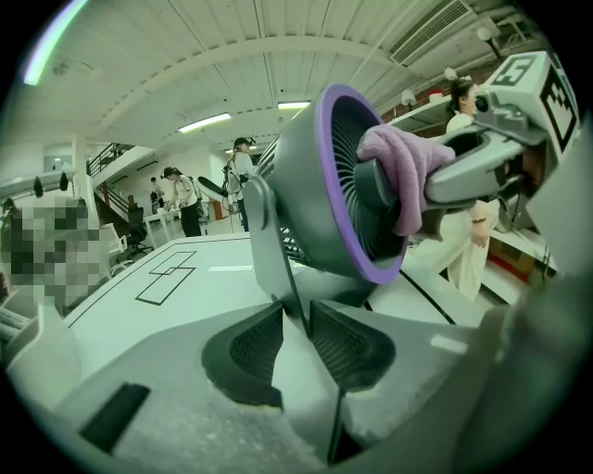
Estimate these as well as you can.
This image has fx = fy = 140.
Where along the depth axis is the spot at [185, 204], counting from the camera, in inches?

Approx. 84.1 in.

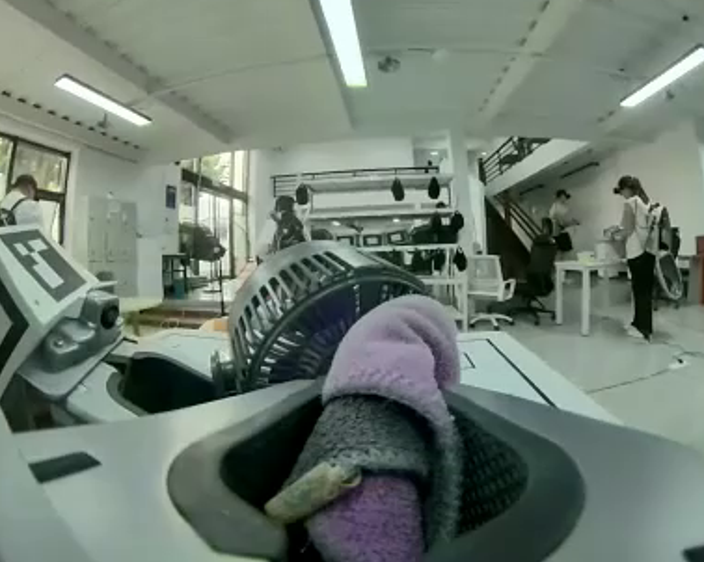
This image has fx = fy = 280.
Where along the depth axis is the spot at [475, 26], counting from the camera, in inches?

Approx. 67.9 in.

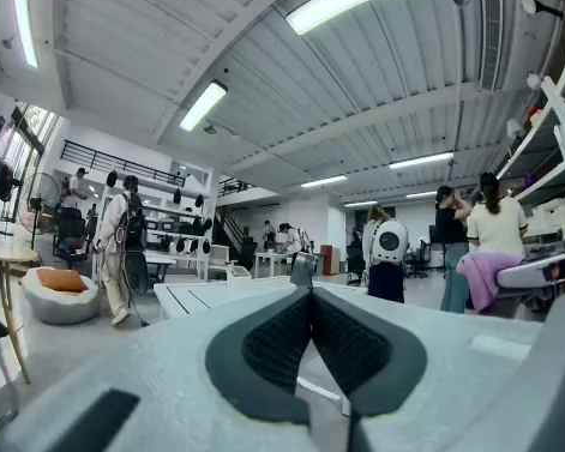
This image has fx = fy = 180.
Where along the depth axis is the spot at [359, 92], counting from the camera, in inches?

Approx. 72.9 in.

